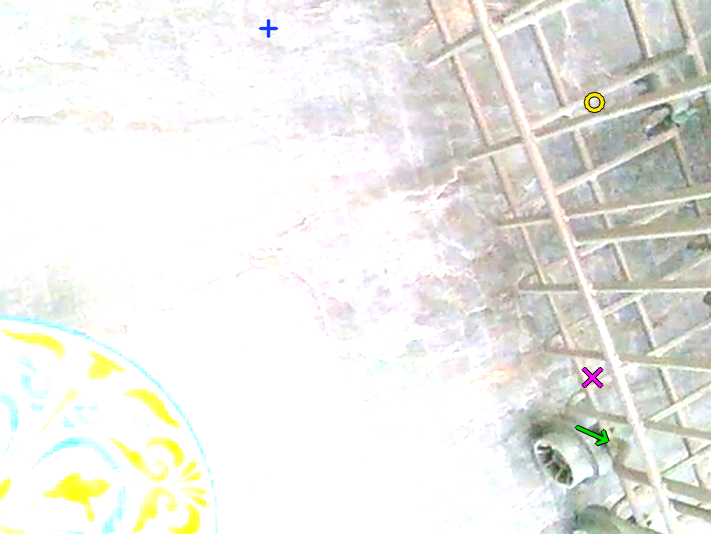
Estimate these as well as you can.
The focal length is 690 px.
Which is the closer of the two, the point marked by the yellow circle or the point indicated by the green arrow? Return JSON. {"answer": "point indicated by the green arrow"}
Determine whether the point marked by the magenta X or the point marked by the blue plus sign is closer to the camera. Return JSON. {"answer": "point marked by the blue plus sign"}
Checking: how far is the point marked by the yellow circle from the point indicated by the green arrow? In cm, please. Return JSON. {"answer_cm": 16.9}
